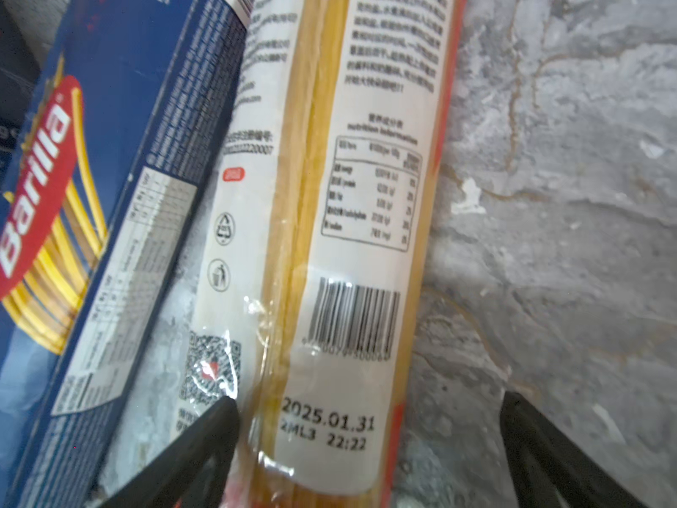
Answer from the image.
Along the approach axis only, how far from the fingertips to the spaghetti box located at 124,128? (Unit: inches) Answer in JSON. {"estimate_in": 2.0}
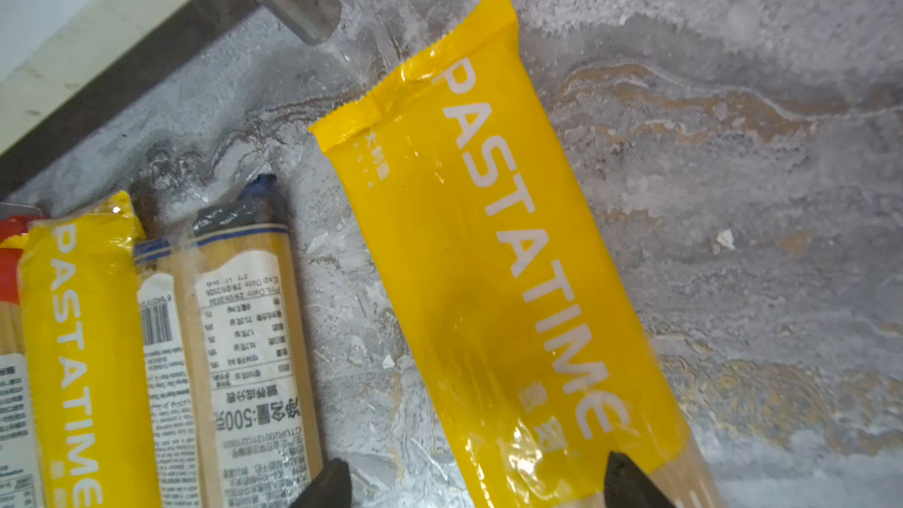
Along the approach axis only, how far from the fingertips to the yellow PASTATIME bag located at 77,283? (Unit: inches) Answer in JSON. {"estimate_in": 3.6}
